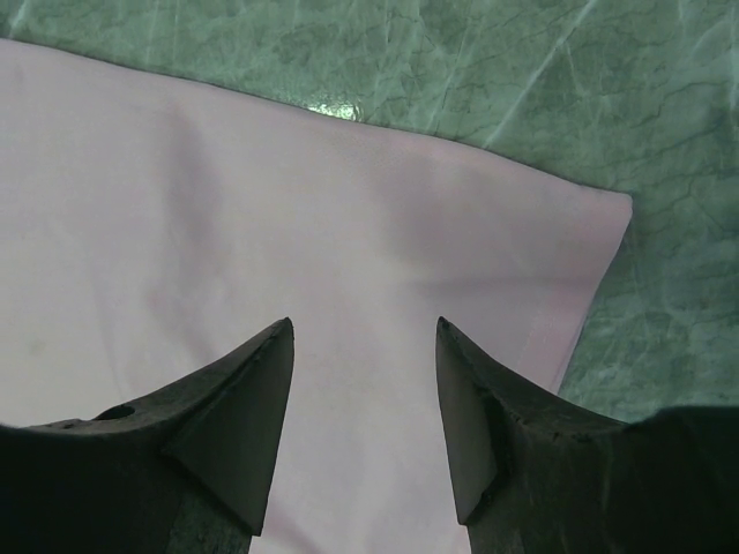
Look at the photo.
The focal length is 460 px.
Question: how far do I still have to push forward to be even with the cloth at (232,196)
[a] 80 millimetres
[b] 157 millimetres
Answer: a

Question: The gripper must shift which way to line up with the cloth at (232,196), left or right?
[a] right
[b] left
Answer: b

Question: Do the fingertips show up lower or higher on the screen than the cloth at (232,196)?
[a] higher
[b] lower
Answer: b

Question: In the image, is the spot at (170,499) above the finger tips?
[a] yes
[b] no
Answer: b

